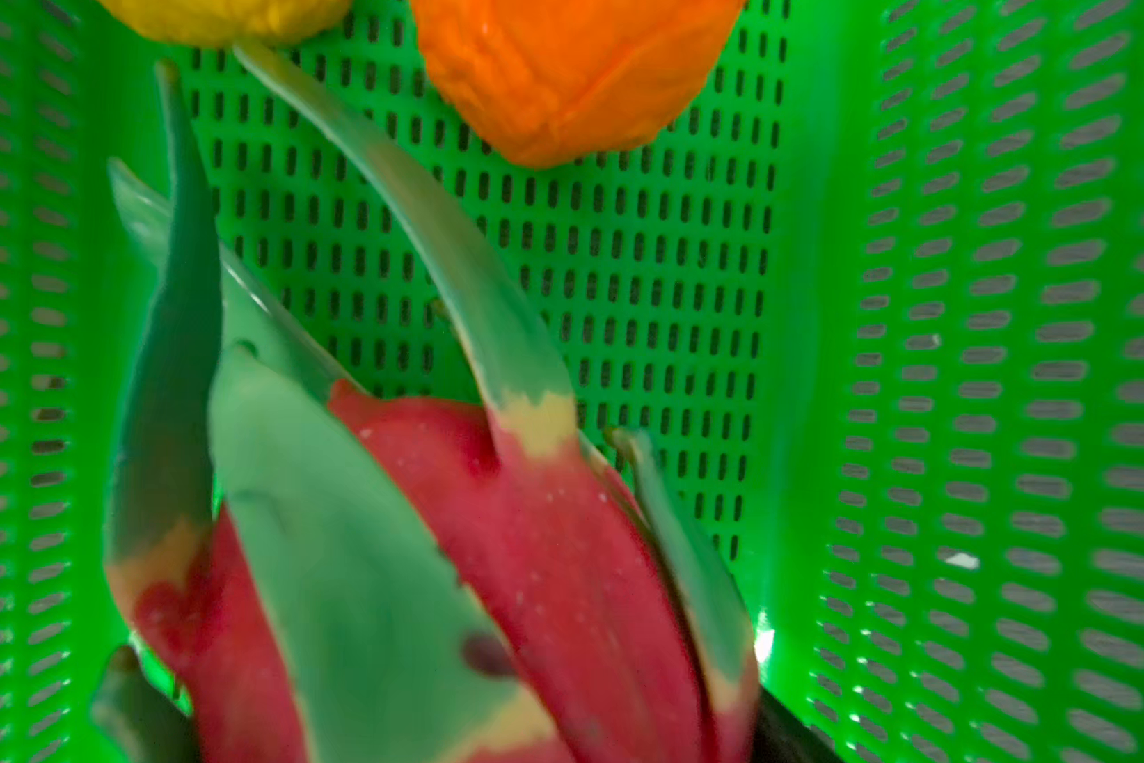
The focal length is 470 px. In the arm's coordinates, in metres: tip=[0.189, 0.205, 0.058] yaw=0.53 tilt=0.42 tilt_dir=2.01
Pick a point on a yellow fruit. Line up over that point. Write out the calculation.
Yellow fruit: at (284, 29)
Spot straight below the gripper: (500, 581)
Offset right in the image ≈ -0.055 m
Offset up in the image ≈ 0.140 m
Image right, in the arm's axes = (cos(yaw), sin(yaw)) = (cos(0.53), sin(0.53)) = (0.863, 0.506)
Image up, in the arm's axes = (-sin(yaw), cos(yaw)) = (-0.506, 0.863)
Move = offset right × image right + offset up × image up = -0.055 × (0.863, 0.506) + 0.140 × (-0.506, 0.863) = (-0.118, 0.093) m
New position = tip + move = (0.189, 0.205) + (-0.118, 0.093) = (0.071, 0.298) m
Distance to move = √((-0.118)² + 0.093²) = 0.150 m
Lined up already (within 0.02 m)? 0.150 ≥ 0.02, so no
